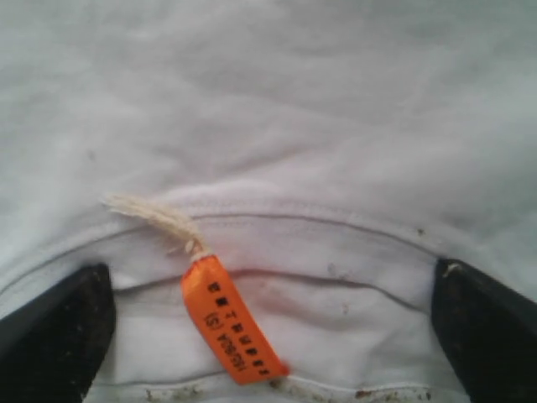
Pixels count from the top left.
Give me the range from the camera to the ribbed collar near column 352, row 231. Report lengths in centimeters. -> 12 centimeters
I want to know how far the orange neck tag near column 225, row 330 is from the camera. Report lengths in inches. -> 4 inches
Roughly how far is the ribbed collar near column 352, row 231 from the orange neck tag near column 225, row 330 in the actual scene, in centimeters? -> 4 centimeters
